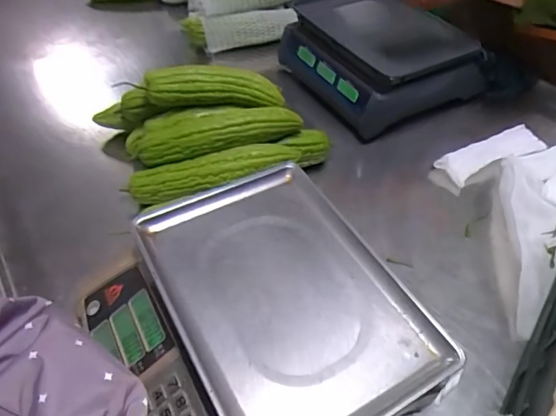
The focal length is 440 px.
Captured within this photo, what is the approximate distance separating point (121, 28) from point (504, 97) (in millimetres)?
891

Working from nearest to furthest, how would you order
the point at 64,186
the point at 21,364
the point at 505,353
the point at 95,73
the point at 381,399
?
1. the point at 21,364
2. the point at 381,399
3. the point at 505,353
4. the point at 64,186
5. the point at 95,73

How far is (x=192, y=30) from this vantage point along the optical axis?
3.365ft

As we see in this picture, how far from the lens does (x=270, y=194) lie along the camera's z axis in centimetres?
59.9

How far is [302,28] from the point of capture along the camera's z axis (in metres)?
0.92

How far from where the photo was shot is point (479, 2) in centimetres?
74.4

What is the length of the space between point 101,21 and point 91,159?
0.51 m

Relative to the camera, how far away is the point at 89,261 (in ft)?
2.09

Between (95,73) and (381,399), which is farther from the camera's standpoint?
(95,73)

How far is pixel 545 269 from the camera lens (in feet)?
2.14

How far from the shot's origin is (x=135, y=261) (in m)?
0.55

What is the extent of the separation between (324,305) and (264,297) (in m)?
0.07

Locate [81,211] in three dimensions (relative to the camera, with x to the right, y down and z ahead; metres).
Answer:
(-0.314, 0.006, 0.706)

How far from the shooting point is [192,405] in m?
0.45

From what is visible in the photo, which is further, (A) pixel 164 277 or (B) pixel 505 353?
(B) pixel 505 353

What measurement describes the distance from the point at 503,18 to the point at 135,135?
0.68 metres

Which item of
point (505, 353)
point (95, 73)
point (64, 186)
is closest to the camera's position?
point (505, 353)

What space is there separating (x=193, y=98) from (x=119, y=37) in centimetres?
46.6

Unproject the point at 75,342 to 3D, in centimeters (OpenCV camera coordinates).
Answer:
(-14.6, 9.7, 31.9)

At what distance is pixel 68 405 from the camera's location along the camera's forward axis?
28.3 cm

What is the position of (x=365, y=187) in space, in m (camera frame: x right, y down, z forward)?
(0.157, -0.036, 0.792)

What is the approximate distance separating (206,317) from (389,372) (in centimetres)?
19.6

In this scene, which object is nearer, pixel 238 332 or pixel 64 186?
pixel 238 332
